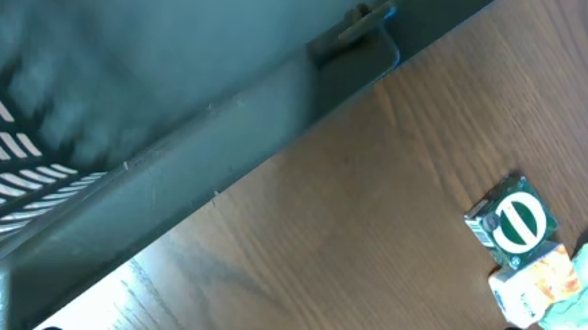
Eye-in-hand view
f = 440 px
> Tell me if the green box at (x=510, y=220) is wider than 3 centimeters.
yes
